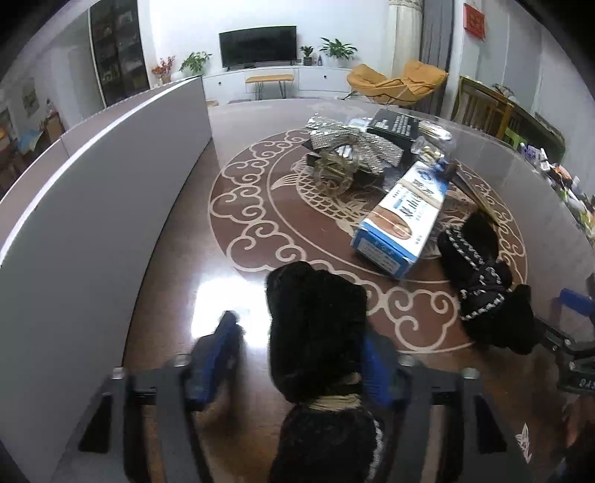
Tell me: the silver sequin bow at [375, 148] or the point at [471, 178], which is nearer the camera?
=> silver sequin bow at [375, 148]
Tell me: the point at [241, 257] or the black fuzzy bow at [316, 334], which is nearer the camera?
=> black fuzzy bow at [316, 334]
Tell me: the point at [402, 265] or the point at [338, 86], which is nearer the camera?
=> point at [402, 265]
Tell me: the point at [108, 163] or the point at [397, 128], which is nearer the camera?
=> point at [108, 163]
Estimate depth: the point at [391, 288]. Answer in centimetres. Round it. Digits only.
=> 13
